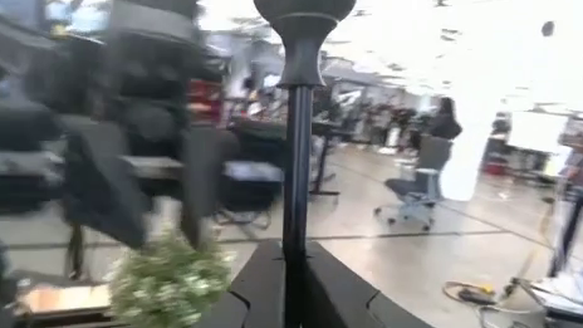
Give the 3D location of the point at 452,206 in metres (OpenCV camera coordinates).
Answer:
(1.952, 0.530, 5.182)

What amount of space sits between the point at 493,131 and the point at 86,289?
18.103 feet

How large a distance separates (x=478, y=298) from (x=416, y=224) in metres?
1.476

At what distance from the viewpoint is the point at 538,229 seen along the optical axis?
15.503 ft

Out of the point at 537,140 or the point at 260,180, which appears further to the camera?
the point at 537,140

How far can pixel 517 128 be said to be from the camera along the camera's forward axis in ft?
17.034

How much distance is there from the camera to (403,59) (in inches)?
207.43

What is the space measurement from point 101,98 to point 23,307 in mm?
543

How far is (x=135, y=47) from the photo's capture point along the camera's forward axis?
0.722 ft

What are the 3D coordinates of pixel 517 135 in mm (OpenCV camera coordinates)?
(2679, -336, 5194)

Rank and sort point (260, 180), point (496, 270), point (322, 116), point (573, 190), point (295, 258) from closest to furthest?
point (295, 258) < point (260, 180) < point (573, 190) < point (496, 270) < point (322, 116)

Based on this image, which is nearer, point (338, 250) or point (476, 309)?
point (476, 309)

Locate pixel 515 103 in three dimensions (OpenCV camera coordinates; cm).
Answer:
(261.7, -69.9, 512.3)

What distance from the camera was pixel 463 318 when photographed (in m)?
2.572

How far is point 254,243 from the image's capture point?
127.07 inches

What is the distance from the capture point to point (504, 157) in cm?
555.4

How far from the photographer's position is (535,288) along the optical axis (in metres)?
2.848

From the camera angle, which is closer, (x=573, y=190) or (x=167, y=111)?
(x=167, y=111)

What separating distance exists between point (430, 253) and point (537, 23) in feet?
9.592

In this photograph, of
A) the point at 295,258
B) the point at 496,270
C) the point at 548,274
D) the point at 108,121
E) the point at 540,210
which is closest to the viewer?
the point at 295,258

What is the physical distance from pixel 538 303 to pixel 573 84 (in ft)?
10.465

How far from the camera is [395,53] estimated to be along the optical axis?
5252mm

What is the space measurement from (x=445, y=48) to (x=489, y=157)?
1579 millimetres
